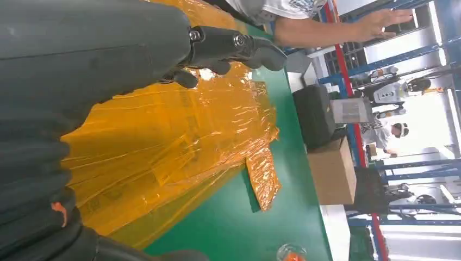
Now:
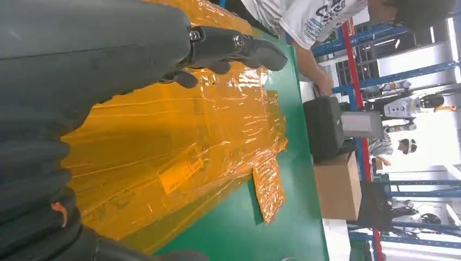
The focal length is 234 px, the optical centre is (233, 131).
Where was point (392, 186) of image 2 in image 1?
[386, 171]
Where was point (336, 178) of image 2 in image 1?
[330, 164]
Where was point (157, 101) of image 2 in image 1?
[144, 94]
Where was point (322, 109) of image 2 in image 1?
[311, 98]
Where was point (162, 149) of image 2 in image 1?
[152, 141]
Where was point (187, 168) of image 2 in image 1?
[179, 159]
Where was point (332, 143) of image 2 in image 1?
[324, 131]
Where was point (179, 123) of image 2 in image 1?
[167, 115]
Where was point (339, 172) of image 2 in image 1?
[333, 159]
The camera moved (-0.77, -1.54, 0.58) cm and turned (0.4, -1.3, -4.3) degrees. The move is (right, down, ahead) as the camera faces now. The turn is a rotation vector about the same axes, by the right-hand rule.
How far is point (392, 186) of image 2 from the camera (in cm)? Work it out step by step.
Same point in image 1: (386, 171)
Lens distortion: small
Without the rotation = (386, 171) rotated by (-0.4, 1.3, 4.3) degrees = (390, 185)
Shift in x = 390 − 392 = -2 px, too small to triangulate
Depth ≈ 248.9 cm
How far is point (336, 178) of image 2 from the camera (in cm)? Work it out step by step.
Same point in image 1: (330, 164)
Lens distortion: small
Without the rotation = (330, 164) rotated by (-0.4, 1.3, 4.3) degrees = (334, 173)
Shift in y = 173 − 178 = -5 px, too small to triangulate
Depth ≈ 86.6 cm
